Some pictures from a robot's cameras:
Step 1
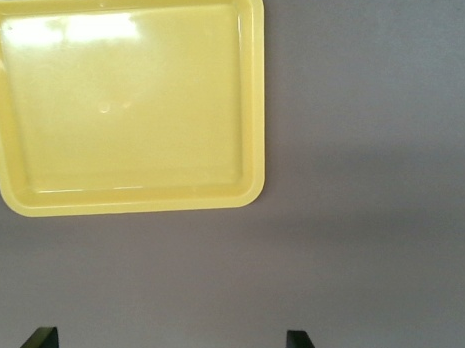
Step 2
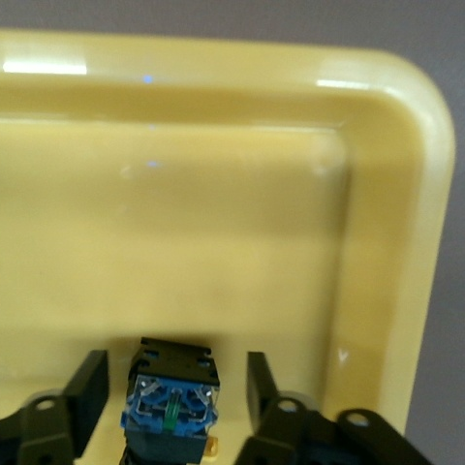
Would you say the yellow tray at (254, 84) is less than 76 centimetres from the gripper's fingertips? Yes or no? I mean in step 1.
yes
